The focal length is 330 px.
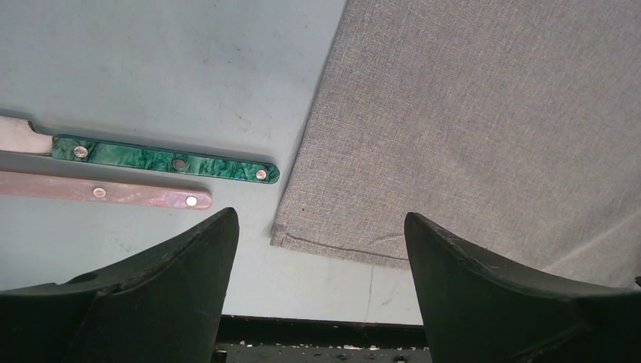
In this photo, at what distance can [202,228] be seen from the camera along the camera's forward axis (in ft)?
0.392

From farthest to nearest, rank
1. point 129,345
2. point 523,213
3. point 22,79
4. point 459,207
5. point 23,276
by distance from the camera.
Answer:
1. point 523,213
2. point 459,207
3. point 23,276
4. point 22,79
5. point 129,345

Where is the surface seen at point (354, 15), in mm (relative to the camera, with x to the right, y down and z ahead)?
(19, -96, 186)

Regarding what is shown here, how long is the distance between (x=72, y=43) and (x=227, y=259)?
12.6cm

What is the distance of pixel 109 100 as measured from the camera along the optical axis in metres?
0.165

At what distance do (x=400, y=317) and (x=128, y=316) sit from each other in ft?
0.907

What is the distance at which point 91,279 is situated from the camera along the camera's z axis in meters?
0.075

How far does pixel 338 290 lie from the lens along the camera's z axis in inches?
10.39

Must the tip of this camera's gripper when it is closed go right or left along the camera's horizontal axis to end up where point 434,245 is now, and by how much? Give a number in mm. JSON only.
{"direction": "right", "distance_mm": 40}

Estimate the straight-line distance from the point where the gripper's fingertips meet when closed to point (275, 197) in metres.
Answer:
0.072

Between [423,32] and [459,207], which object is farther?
[459,207]

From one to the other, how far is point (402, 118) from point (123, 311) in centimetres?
19.4

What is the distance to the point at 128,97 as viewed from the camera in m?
0.167

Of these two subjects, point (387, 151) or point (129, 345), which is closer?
point (129, 345)

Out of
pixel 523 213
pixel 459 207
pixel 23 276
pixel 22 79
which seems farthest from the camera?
pixel 523 213

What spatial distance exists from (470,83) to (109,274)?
0.768ft

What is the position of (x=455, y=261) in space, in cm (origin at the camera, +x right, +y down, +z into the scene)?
(3.8, 2.3, 9.3)

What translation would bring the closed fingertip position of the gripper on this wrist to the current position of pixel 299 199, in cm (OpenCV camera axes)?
(-1.4, -0.7, 7.1)

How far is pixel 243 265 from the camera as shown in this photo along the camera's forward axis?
228 millimetres

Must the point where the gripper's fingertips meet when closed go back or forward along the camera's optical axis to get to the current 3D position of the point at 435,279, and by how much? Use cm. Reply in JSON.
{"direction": "back", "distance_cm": 4.0}

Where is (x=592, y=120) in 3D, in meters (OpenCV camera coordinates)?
(0.234, -0.054, 0.278)

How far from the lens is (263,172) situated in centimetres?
20.0

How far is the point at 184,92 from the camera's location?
0.174 meters

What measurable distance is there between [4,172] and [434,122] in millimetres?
249

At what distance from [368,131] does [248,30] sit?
0.314ft

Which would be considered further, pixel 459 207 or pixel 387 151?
pixel 459 207

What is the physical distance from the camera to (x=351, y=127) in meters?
0.213
